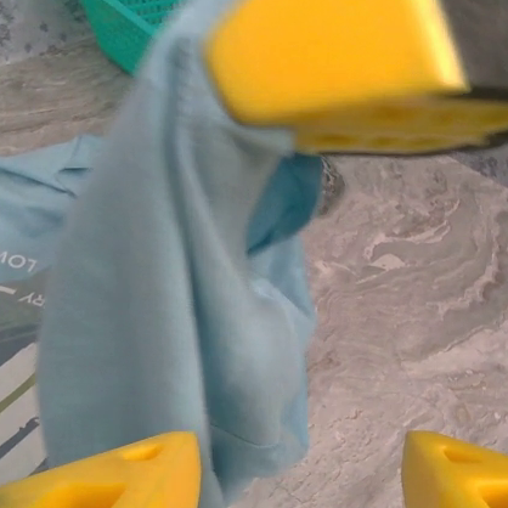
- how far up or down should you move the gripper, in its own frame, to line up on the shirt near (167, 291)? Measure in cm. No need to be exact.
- 3 centimetres up
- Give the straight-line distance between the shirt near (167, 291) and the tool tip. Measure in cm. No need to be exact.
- 4 centimetres
